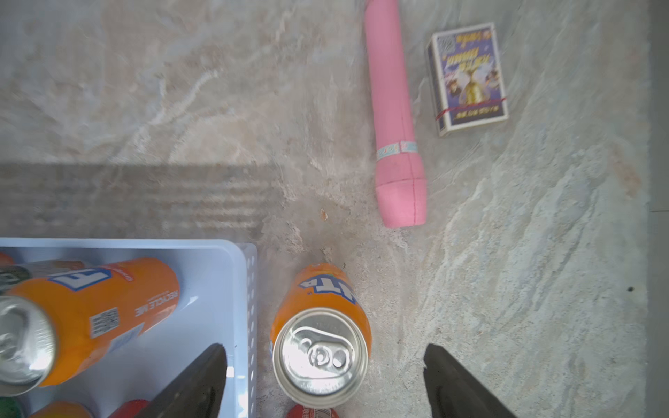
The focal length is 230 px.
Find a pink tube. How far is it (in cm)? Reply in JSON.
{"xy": [400, 173], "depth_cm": 20.2}
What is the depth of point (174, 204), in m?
0.25
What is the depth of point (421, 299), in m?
0.24
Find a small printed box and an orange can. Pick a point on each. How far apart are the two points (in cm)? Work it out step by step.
Small printed box: at (463, 54), depth ≈ 22.6 cm
Orange can: at (70, 317), depth ≈ 14.2 cm
Difference across the image ≈ 35.3 cm
Depth difference = 22.6 − 14.2 = 8.4 cm
Distance = √(difference across the image² + depth difference²) = √(35.3² + 8.4²) = 36.3 cm
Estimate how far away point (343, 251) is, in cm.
24.6
